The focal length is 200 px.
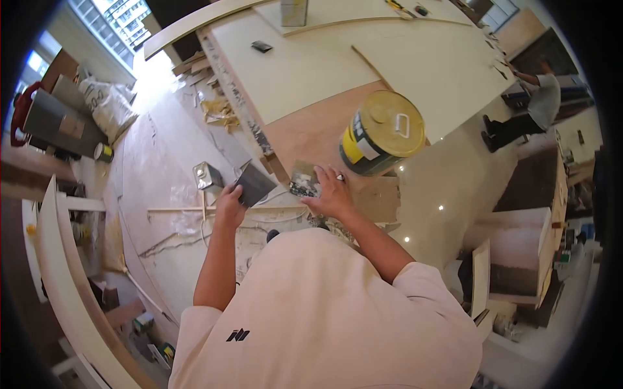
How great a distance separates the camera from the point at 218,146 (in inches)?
53.96

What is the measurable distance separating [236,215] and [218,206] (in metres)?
0.050

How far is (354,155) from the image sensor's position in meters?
0.477

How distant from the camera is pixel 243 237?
1.328 m

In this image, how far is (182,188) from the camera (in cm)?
129.2

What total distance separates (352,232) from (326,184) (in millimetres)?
134

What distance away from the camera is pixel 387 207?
139.5 cm

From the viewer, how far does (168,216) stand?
4.216ft

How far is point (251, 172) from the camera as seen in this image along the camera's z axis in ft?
1.741

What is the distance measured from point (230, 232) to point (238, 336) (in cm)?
28.0

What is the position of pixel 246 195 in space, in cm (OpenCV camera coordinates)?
(-15.7, -0.3, 52.6)

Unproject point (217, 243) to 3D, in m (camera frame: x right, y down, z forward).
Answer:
(-0.193, 0.106, 0.409)

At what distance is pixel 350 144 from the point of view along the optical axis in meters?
0.468

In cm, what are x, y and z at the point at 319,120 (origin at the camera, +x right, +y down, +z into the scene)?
(4.7, -22.7, 57.2)

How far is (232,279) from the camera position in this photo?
0.391 meters
